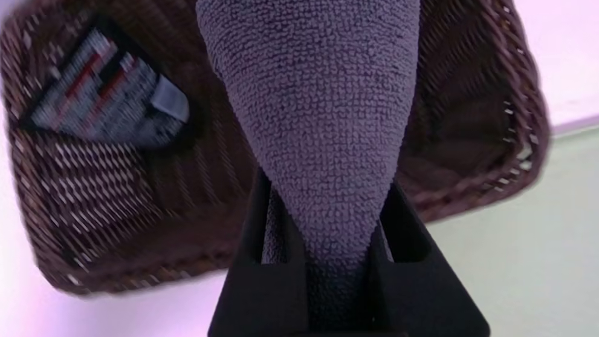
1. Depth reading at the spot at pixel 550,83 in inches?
It's about 11.1 inches away.
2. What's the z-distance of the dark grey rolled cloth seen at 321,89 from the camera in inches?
3.3 inches, roughly.
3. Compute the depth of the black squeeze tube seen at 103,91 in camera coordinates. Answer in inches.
Close to 8.6 inches.
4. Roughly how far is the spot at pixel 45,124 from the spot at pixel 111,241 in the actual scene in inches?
Roughly 3.8 inches in a straight line.
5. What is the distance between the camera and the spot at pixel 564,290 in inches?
10.4 inches or so.
